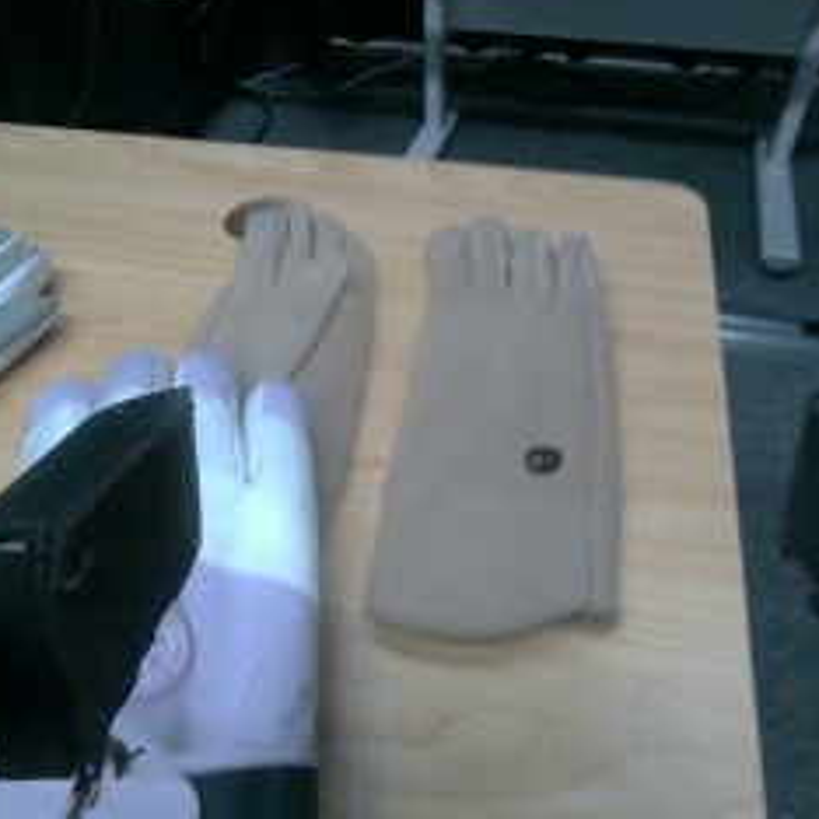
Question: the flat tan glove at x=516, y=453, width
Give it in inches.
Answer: 3.3 inches

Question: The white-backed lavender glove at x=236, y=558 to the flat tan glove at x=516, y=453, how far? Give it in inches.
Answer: 4.7 inches

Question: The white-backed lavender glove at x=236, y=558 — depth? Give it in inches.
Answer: 9.3 inches

